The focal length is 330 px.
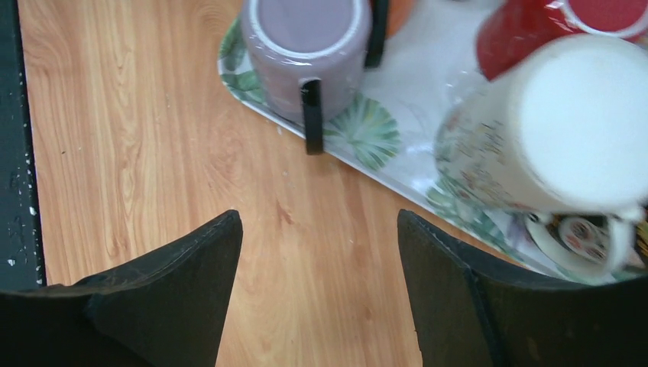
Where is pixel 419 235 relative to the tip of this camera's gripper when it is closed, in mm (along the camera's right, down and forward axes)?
(45, 3, -19)

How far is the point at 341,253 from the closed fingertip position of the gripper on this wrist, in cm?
14.3

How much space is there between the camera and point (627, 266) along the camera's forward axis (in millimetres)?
214

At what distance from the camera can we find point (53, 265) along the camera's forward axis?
271mm

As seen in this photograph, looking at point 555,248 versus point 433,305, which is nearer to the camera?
point 433,305

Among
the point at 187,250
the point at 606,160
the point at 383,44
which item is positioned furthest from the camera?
the point at 383,44

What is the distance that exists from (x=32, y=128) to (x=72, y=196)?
7.0cm

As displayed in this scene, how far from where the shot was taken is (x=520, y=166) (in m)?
0.181

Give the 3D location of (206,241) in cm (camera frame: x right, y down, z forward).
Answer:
(-4.1, 2.2, 11.9)

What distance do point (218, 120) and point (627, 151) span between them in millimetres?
285

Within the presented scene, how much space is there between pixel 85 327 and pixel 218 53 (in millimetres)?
257

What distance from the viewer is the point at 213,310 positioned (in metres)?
0.131

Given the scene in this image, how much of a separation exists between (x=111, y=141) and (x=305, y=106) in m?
0.187

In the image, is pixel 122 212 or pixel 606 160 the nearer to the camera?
pixel 606 160

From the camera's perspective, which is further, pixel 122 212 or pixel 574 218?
pixel 122 212

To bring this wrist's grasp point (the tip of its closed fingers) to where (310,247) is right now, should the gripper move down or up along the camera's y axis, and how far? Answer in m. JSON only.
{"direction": "down", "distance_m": 0.039}

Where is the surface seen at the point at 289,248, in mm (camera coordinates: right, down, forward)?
(-26, 58, 282)

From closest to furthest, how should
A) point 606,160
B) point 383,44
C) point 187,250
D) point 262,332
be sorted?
point 187,250
point 606,160
point 383,44
point 262,332

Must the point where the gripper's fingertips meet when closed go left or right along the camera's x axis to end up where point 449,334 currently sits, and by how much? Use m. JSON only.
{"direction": "right", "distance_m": 0.048}

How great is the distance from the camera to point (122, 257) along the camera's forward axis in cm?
27.5

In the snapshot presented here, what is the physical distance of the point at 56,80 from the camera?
0.286 meters

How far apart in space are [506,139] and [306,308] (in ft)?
0.654

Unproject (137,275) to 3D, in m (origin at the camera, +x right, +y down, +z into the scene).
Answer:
(-0.046, 0.024, 0.081)

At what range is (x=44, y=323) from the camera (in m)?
0.053

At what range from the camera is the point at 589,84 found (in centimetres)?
18.2

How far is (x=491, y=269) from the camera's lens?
8.5 cm

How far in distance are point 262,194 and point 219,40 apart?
14.5cm
